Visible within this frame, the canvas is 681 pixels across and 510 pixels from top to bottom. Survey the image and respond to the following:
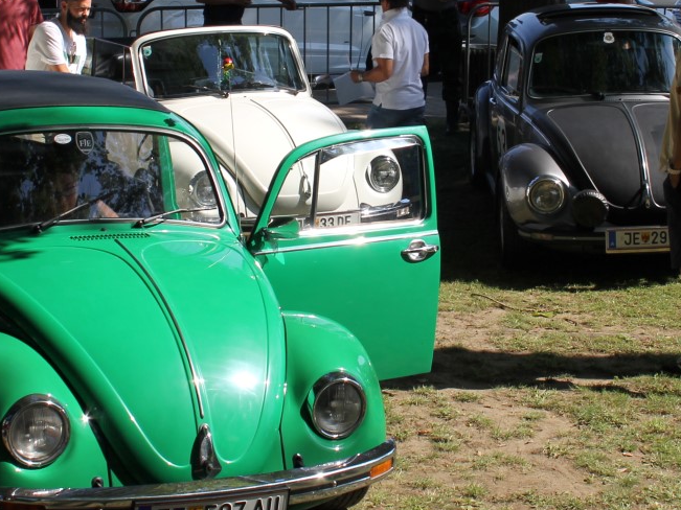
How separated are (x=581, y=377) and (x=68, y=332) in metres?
3.31

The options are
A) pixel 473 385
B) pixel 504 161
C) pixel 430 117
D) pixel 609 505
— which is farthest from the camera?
pixel 430 117

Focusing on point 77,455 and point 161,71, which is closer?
point 77,455

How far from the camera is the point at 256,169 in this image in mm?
9410

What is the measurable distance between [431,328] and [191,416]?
169 cm

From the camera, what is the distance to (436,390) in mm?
7355

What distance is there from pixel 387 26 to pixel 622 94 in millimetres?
1820

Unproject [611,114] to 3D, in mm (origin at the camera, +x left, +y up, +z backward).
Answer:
(-1909, 990, -9878)

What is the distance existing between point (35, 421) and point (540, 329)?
4274mm

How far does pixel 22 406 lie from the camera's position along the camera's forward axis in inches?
190

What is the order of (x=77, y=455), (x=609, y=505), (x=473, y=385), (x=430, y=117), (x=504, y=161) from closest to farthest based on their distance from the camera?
(x=77, y=455), (x=609, y=505), (x=473, y=385), (x=504, y=161), (x=430, y=117)

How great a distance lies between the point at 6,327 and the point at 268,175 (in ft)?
14.0

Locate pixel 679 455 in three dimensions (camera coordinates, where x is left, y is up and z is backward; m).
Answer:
(-1.51, -0.89, -6.35)

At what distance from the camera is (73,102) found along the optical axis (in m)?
6.10

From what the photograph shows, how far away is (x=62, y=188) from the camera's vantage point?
592cm

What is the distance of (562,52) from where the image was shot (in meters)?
10.5

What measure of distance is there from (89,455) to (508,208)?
5.11 m

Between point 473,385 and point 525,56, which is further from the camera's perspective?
point 525,56

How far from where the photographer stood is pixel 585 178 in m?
9.42

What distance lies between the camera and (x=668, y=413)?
692 cm

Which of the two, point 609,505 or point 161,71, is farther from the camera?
point 161,71

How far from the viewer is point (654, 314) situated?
8820 mm

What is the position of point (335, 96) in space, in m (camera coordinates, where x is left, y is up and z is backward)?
(0.05, 1.39, -12.36)
